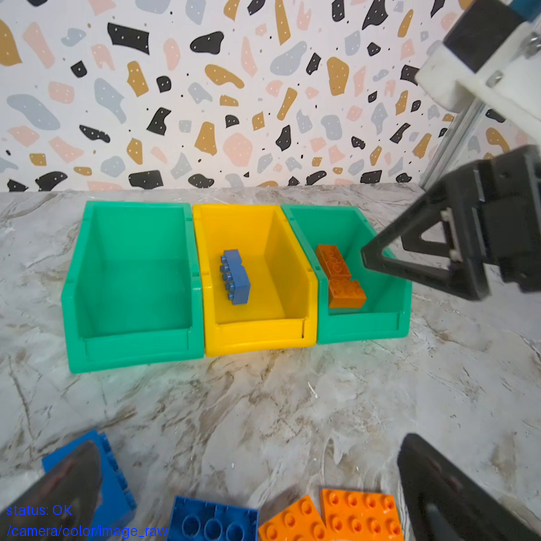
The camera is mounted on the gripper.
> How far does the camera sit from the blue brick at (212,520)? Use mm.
217
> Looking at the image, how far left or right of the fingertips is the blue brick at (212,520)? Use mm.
left 26
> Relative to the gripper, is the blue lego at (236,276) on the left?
yes
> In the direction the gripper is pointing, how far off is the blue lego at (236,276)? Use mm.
270
